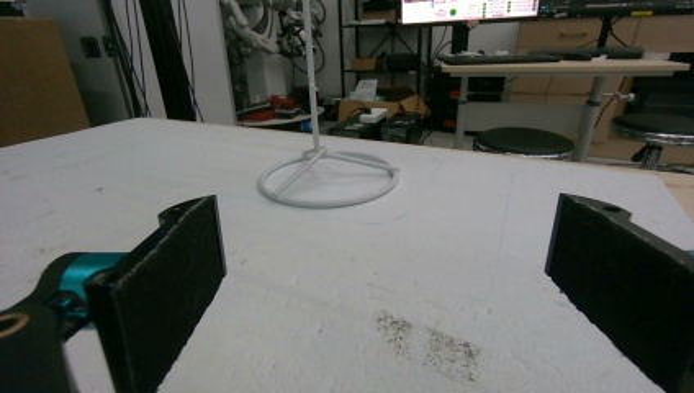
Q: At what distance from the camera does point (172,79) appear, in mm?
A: 1151 mm
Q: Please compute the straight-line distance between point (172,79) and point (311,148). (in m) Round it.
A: 0.92 m
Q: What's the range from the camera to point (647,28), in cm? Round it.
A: 173 cm
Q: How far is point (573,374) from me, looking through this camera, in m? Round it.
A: 0.15 m
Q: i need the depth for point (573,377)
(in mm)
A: 145 mm
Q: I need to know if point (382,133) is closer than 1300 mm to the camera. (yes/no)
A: no
